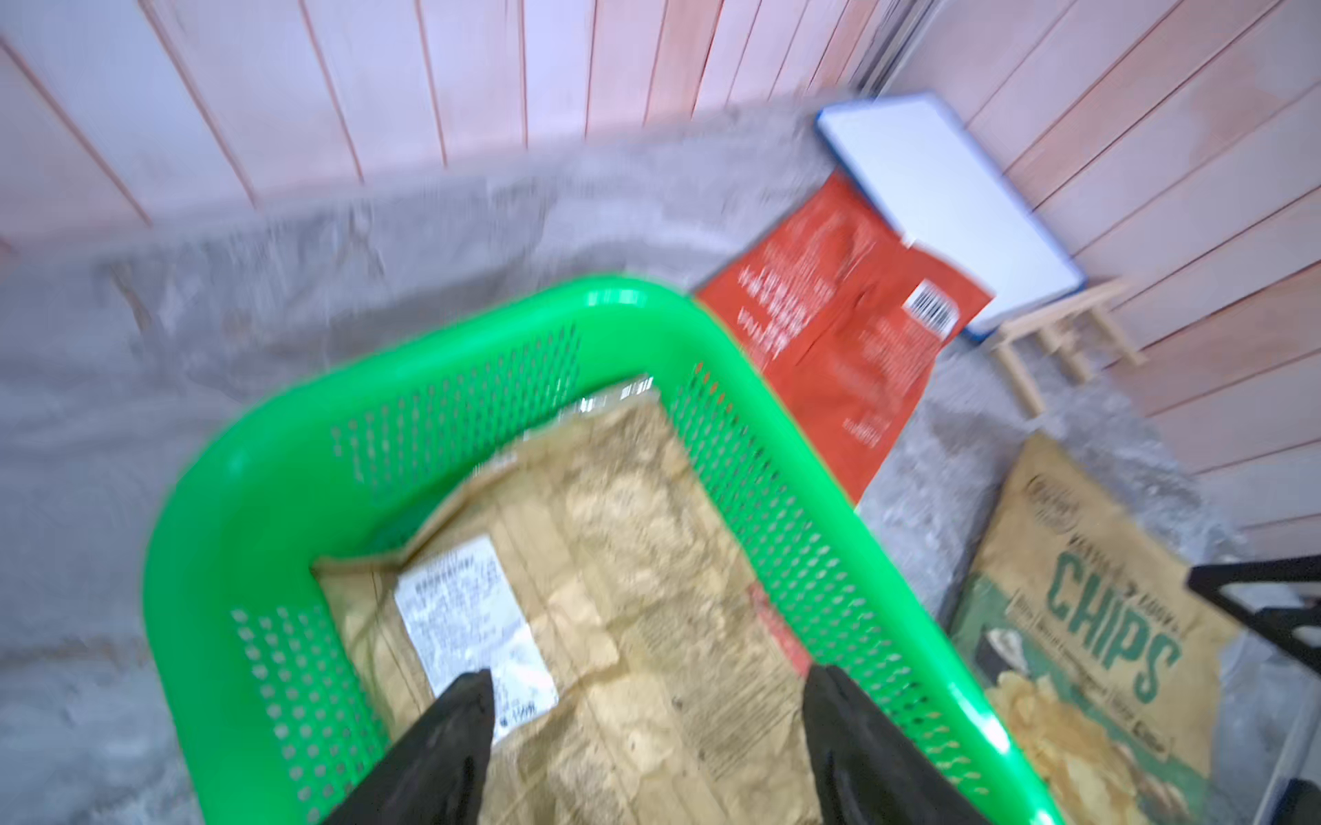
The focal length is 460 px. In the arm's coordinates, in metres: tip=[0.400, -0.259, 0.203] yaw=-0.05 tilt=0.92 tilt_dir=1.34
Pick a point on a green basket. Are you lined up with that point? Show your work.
Green basket: pixel (332, 468)
Spot straight below the gripper: (575, 661)
Offset right in the picture ≈ -0.118 m
Offset up in the picture ≈ 0.076 m
Picture right, in the arm's axes = (cos(yaw), sin(yaw)) = (cos(-0.05), sin(-0.05)) = (0.999, -0.050)
Picture up, in the arm's axes = (-sin(yaw), cos(yaw)) = (0.050, 0.999)
Move = offset right × picture right + offset up × picture up = -0.118 × (0.999, -0.050) + 0.076 × (0.050, 0.999) = (-0.114, 0.082) m
Target = tip + move = (0.400, -0.259) + (-0.114, 0.082) = (0.286, -0.177) m
Distance to move = √((-0.114)² + 0.082²) = 0.140 m
Lined up (within 0.02 m)? 0.140 ≥ 0.02, so no
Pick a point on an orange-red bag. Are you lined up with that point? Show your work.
Orange-red bag: pixel (841, 307)
Spot straight below the gripper: (575, 661)
Offset right in the picture ≈ 0.220 m
Offset up in the picture ≈ 0.262 m
Picture right, in the arm's axes = (cos(yaw), sin(yaw)) = (cos(-0.05), sin(-0.05)) = (0.999, -0.050)
Picture up, in the arm's axes = (-sin(yaw), cos(yaw)) = (0.050, 0.999)
Move = offset right × picture right + offset up × picture up = 0.220 × (0.999, -0.050) + 0.262 × (0.050, 0.999) = (0.233, 0.251) m
Target = tip + move = (0.400, -0.259) + (0.233, 0.251) = (0.633, -0.008) m
Distance to move = √(0.233² + 0.251²) = 0.342 m
Lined up (within 0.02 m)? 0.342 ≥ 0.02, so no
